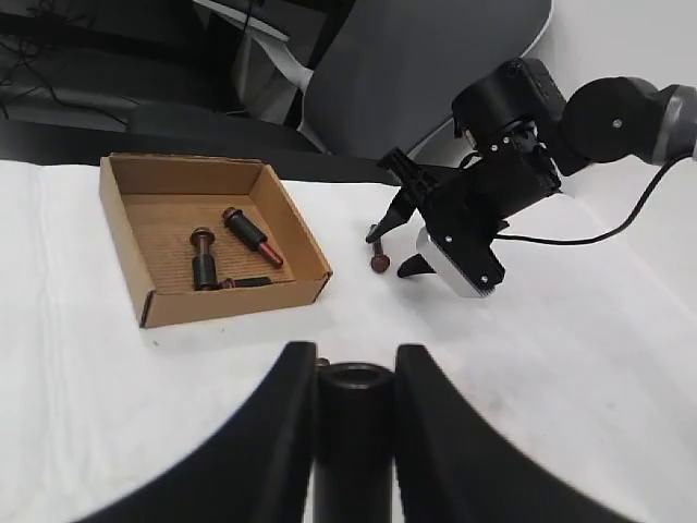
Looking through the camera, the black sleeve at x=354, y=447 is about 10.5 centimeters away.
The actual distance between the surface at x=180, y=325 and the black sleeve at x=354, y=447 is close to 32.6 centimeters.
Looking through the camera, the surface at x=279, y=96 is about 177.0 centimeters away.
